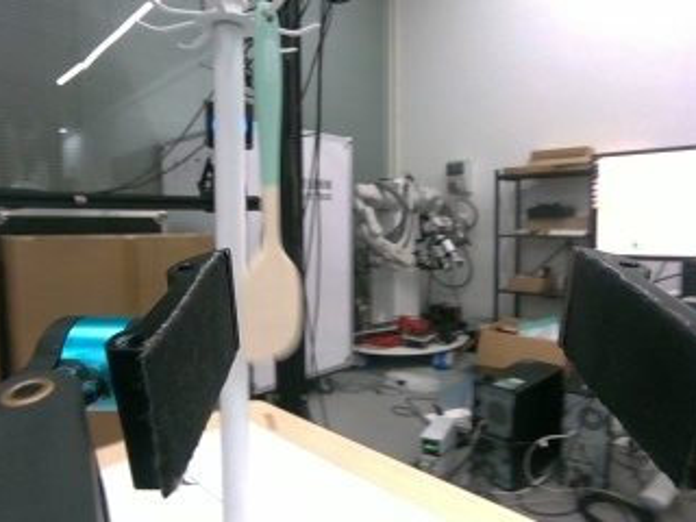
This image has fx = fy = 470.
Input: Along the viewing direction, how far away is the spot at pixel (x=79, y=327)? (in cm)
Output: The depth is 8.0 cm.
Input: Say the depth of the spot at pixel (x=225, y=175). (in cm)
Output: I'd say 30.0 cm.
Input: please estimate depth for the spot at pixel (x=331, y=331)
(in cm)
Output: I'd estimate 275.9 cm.
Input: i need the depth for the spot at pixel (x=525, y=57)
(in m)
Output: I'd say 3.321 m.
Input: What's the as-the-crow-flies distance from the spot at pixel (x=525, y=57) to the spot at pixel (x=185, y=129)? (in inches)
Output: About 94.0 in.
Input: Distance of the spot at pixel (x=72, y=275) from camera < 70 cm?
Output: no
